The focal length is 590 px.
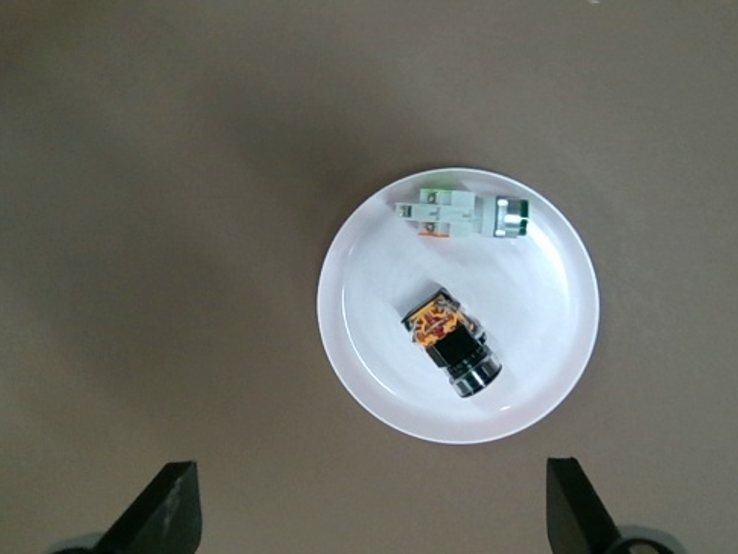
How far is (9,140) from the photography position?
1.450 ft

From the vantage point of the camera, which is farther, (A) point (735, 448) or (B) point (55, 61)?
(B) point (55, 61)

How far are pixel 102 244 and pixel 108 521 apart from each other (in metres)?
0.22

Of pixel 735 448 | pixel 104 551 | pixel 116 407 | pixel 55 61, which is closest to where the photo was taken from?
pixel 104 551

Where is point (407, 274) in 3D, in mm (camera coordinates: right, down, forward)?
(27, -2, 402)

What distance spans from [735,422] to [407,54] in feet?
1.08

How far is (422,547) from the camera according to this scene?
434 mm

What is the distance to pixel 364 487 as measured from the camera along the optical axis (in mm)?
435

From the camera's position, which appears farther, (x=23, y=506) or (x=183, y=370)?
(x=23, y=506)

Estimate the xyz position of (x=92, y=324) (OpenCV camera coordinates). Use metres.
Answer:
(-0.205, 0.035, 0.453)

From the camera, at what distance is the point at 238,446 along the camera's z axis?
17.63 inches

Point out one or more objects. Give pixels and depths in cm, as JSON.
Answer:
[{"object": "switch", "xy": [452, 343], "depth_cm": 37.5}]

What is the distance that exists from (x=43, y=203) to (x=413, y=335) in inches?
11.38

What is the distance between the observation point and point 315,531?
447 millimetres

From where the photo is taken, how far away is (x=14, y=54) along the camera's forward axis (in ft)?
1.41

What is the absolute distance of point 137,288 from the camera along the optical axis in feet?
1.45

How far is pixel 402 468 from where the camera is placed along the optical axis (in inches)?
16.84

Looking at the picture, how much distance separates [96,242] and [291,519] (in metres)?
0.25
